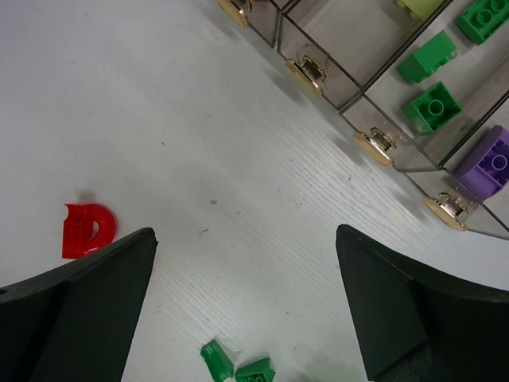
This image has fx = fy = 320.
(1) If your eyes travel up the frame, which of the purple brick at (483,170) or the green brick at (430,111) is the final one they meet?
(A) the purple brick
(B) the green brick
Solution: (B) the green brick
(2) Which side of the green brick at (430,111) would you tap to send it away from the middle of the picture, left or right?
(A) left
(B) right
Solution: (A) left
